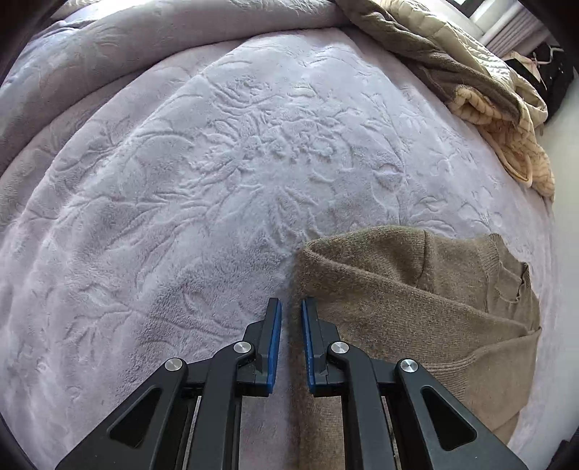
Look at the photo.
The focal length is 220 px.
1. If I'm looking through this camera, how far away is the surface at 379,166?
Around 0.155 m
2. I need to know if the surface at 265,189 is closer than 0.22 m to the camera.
Yep
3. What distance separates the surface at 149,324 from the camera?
Around 0.098 m
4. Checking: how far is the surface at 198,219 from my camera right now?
Around 0.118 m
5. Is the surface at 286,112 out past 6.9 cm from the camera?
Yep
